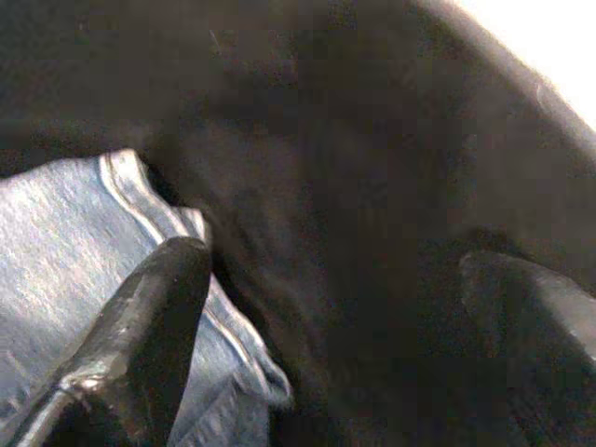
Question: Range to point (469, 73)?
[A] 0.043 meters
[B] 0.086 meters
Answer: B

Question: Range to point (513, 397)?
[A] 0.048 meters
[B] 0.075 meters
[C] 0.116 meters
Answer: B

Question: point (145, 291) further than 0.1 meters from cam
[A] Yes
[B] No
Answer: B

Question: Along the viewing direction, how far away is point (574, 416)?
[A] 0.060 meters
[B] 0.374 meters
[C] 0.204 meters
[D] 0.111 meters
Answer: A

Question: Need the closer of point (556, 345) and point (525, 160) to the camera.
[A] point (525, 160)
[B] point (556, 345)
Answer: B

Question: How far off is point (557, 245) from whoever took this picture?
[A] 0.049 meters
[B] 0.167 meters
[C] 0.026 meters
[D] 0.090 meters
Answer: D

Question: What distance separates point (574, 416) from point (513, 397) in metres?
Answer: 0.015 meters.

